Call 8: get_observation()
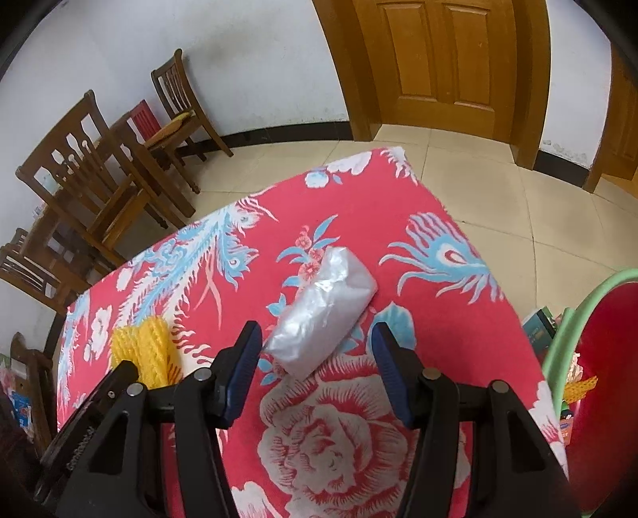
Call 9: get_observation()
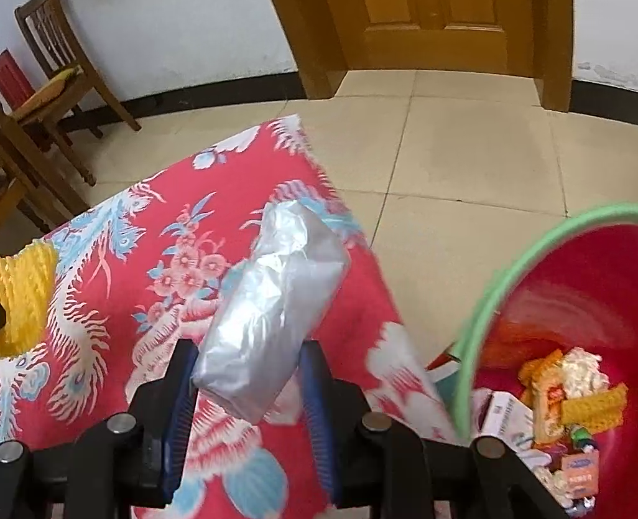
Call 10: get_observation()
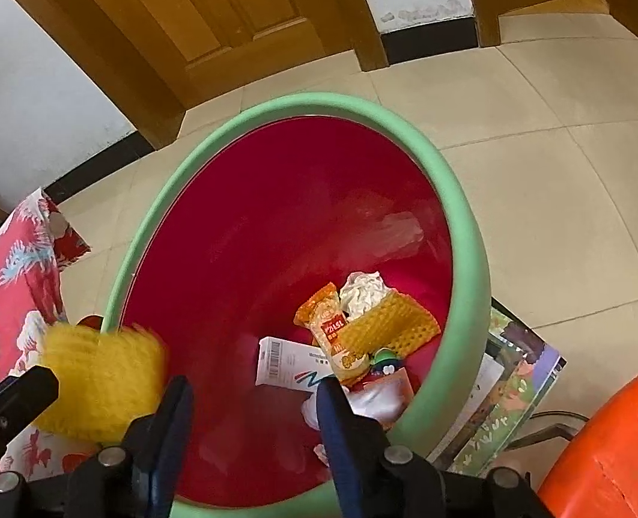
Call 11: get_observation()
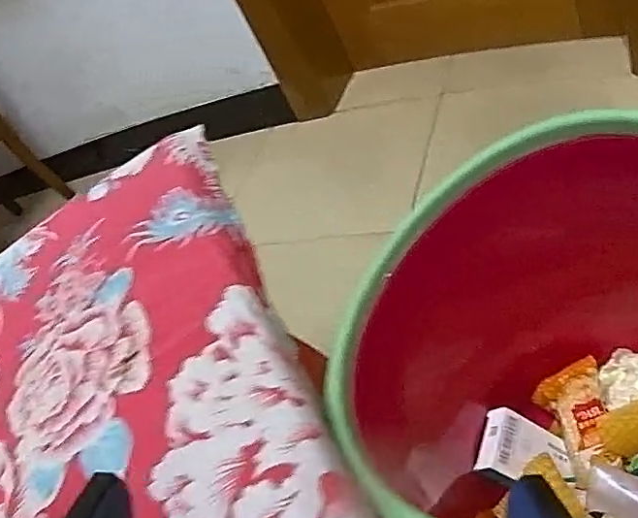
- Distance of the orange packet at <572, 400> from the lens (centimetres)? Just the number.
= 41.4
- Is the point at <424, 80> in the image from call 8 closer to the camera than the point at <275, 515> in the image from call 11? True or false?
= False
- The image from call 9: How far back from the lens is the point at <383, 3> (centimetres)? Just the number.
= 116.2
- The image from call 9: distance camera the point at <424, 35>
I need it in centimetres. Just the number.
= 121.1
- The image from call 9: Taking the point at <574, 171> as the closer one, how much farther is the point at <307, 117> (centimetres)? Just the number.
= 43.1
